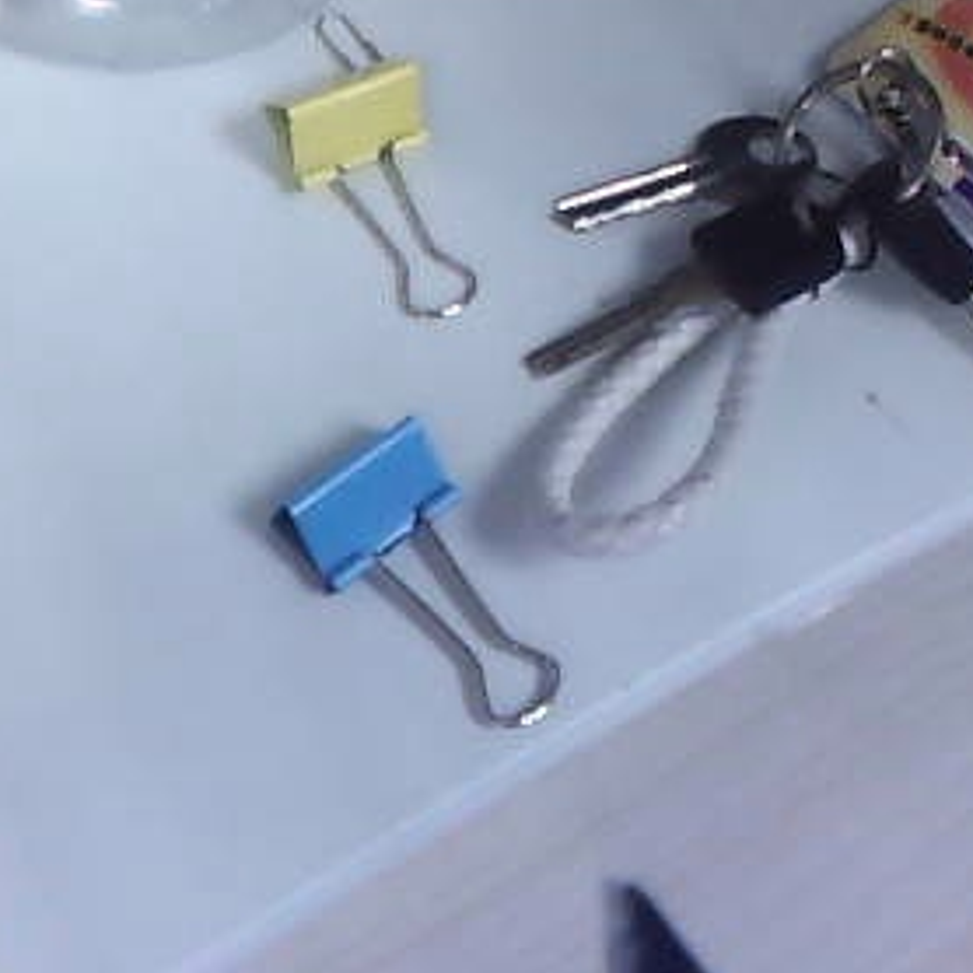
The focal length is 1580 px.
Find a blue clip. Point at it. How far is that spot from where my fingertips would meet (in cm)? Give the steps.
Where the fingertips would meet: pixel (280, 945), depth ≈ 9.5 cm
Blue clip: pixel (386, 495), depth ≈ 24.2 cm
Ahead = object depth − fingertip depth = 24.2 − 9.5 = 14.7 cm
Right of the fingertips ≈ 0.2 cm
Down from the fingertips ≈ -0.9 cm
Distance = √(ahead² + right² + down²) = √(14.7² + 0.2² + (-0.9)²) = 14.7 cm
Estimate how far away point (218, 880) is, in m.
0.218
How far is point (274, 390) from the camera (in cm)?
25.6
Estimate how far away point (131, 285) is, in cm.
26.1
